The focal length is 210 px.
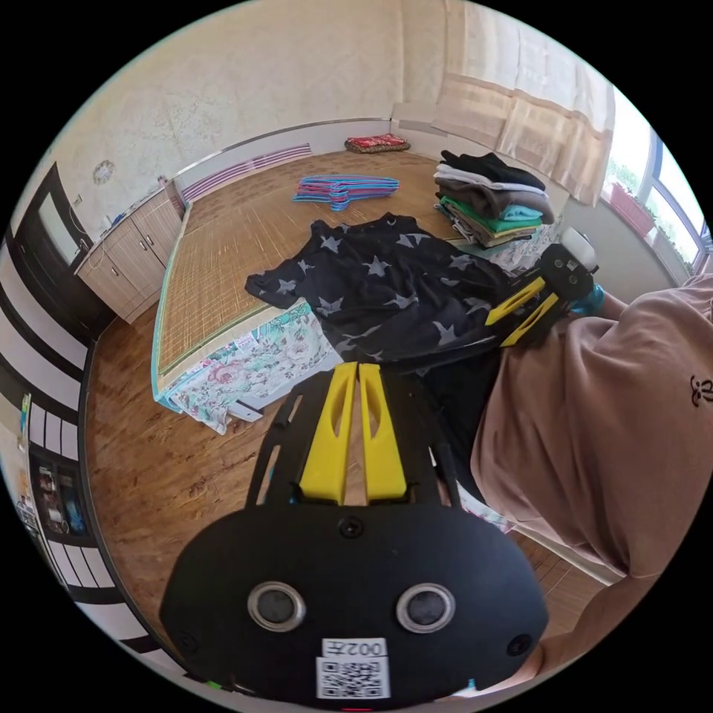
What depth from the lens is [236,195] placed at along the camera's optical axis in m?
1.598

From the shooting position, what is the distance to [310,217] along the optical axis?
106.4 cm

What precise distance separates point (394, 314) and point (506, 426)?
42.7 cm

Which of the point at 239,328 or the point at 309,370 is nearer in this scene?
the point at 239,328

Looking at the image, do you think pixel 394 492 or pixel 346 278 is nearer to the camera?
pixel 394 492

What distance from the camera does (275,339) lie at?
79.3cm

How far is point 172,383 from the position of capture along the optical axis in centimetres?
63.5

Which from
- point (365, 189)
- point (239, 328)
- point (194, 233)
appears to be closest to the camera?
point (239, 328)

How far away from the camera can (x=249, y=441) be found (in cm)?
132.1

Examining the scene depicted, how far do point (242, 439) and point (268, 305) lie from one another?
1093 mm

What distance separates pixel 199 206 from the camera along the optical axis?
67.37 inches

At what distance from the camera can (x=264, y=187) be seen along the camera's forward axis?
5.170 feet

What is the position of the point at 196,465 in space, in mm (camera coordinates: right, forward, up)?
(-1278, 1231, -798)

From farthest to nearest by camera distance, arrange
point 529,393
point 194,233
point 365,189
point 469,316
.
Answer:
point 194,233, point 365,189, point 469,316, point 529,393

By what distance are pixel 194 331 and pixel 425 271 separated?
977mm

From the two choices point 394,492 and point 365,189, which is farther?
point 365,189

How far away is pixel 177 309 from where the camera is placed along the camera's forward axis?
0.804 meters

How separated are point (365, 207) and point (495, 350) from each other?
1.175 meters

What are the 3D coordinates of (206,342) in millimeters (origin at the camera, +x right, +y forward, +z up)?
(-595, 686, 82)

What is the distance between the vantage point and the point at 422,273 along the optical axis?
0.730 metres

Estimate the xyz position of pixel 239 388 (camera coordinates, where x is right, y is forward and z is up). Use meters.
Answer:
(-0.561, 0.887, -0.117)

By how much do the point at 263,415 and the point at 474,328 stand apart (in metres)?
1.410

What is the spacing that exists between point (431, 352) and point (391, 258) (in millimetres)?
495
